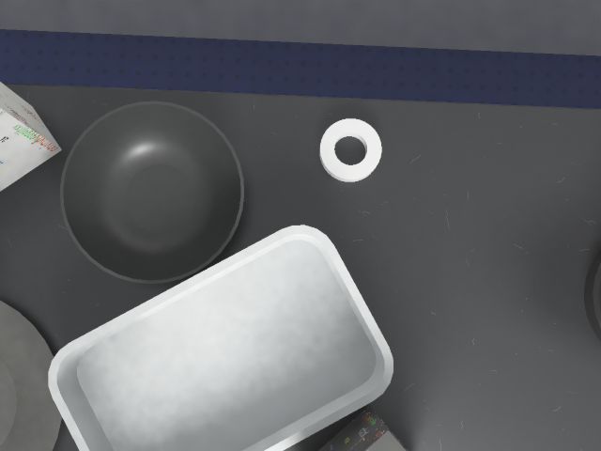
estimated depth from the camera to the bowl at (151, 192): 907 mm.
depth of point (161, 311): 899 mm.
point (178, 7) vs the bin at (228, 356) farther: Point (178, 7).
